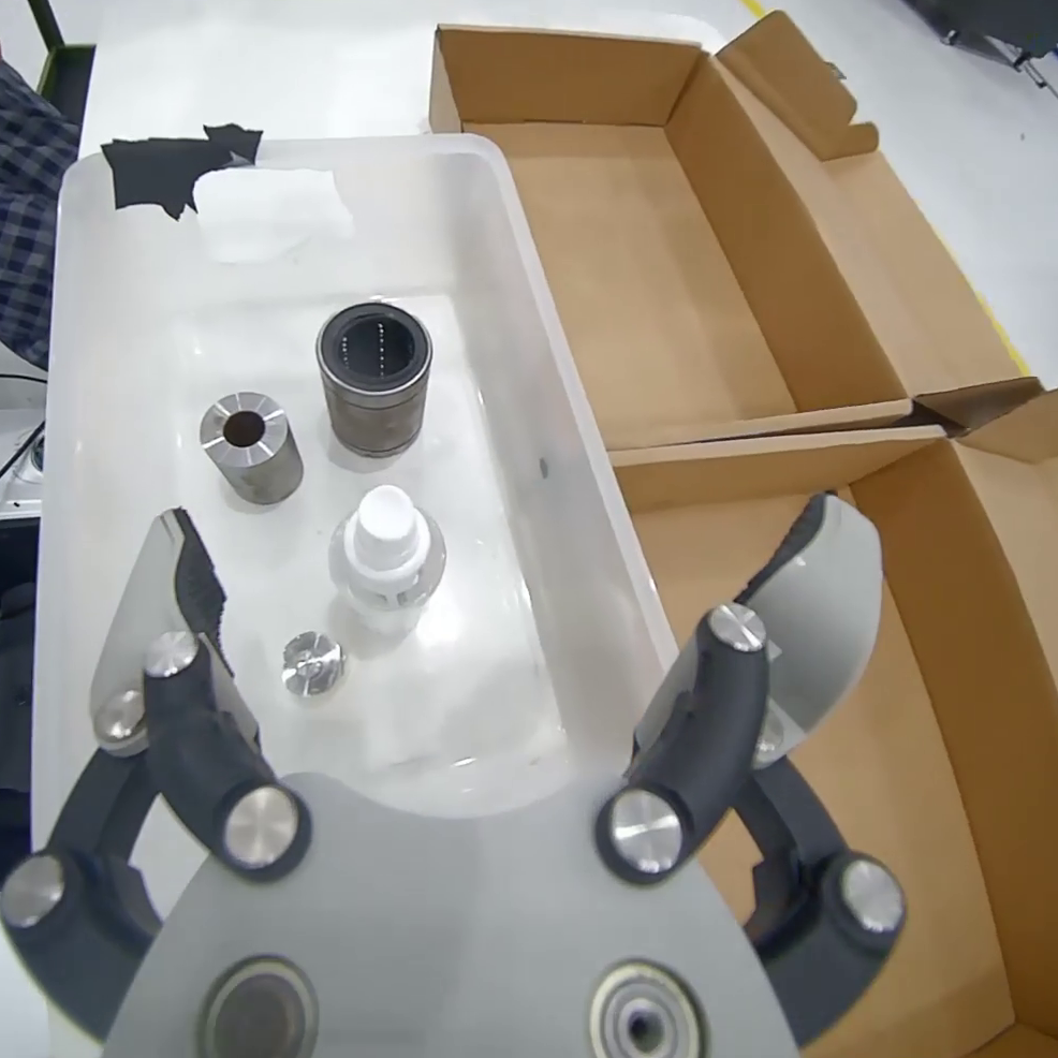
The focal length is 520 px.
The small silver knob is roughly 2.3 cm across.
The camera is separated from the dark linear bearing by 22.3 cm.
The small silver knob sits 20.2 cm from the camera.
The direct distance between the small silver knob at [312, 664] and the dark linear bearing at [375, 381] works out to 11.9 cm.
